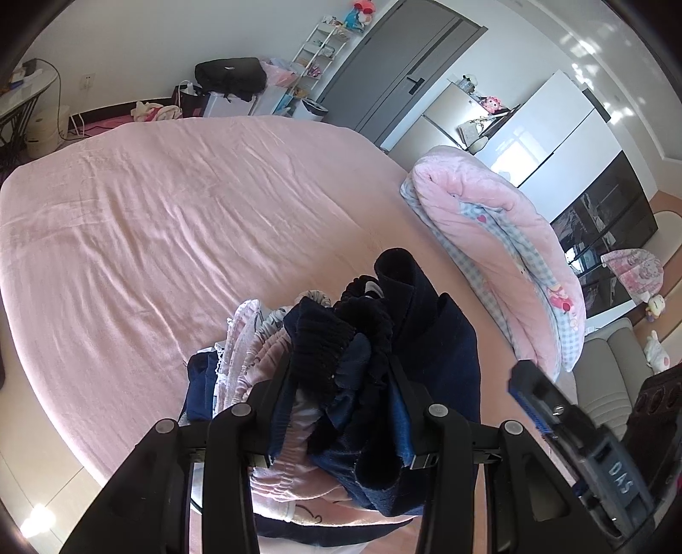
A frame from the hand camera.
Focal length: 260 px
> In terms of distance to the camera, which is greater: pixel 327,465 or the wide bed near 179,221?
The wide bed near 179,221
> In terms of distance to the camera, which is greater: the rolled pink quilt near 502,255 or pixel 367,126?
Pixel 367,126
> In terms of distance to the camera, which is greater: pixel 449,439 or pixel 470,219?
Pixel 470,219
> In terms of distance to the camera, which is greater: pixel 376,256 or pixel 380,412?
Pixel 376,256
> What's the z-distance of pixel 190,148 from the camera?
410 mm
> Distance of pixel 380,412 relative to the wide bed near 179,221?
353 mm
